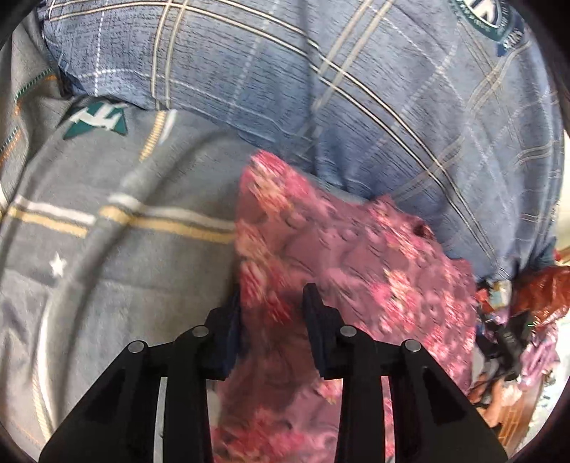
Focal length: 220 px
Compare the spot at column 421, row 146 with the spot at column 335, row 342: which one is closer to the camera? the spot at column 335, row 342
Check if the spot at column 175, row 386 is closer to camera than the spot at column 302, row 299. Answer yes or no. yes
Compute the depth of the spot at column 439, row 109 in camera coordinates. 13.7 cm
Which is closer to where the photo was taken from, the spot at column 158, row 304 or the small pink floral garment @ column 342, row 264? the spot at column 158, row 304
Measure how far the spot at column 158, row 304 and the large blue plaid pillow @ column 356, row 89 are from each other. 21.7 cm
Please report how much more distance separates the camera from the large blue plaid pillow @ column 356, row 89 than from the spot at column 146, row 283. 2.1 cm
What is the true 3D distance from the small pink floral garment @ column 342, row 264 to the spot at column 421, row 146? 14.4 cm
